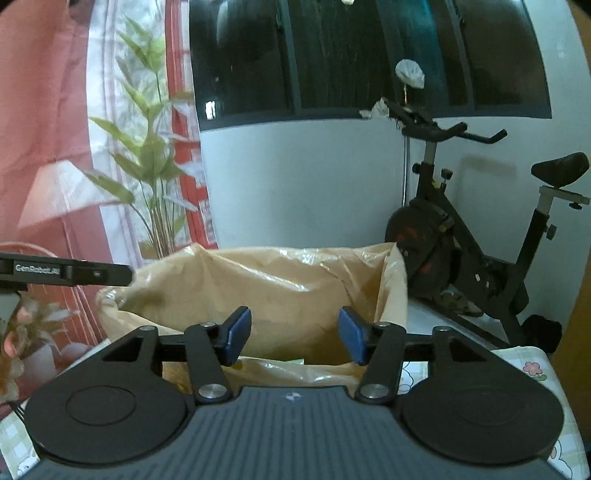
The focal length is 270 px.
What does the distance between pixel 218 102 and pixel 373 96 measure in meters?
0.933

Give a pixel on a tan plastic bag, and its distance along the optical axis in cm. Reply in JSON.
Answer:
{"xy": [281, 281], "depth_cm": 36.5}

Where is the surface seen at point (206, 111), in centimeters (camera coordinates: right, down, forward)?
(-43.0, -65.7, 120.8)

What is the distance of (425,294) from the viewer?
1287 mm

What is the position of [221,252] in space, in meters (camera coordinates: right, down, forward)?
(-0.106, 0.012, 0.398)

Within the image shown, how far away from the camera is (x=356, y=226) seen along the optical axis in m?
1.489

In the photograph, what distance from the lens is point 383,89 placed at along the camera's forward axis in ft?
4.911

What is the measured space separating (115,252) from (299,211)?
907 millimetres

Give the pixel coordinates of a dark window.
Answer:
(332, 55)

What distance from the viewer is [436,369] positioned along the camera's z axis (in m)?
0.062

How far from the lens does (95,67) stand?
0.454 meters

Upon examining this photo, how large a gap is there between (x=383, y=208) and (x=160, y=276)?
1.410 metres

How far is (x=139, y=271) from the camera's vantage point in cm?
31.5

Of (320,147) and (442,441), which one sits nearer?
(442,441)

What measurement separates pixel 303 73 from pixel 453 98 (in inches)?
34.89

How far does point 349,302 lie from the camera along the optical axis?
34.0 centimetres

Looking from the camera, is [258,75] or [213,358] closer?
[213,358]

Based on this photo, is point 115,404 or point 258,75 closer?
point 115,404

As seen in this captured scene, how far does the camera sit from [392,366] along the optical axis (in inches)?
2.59
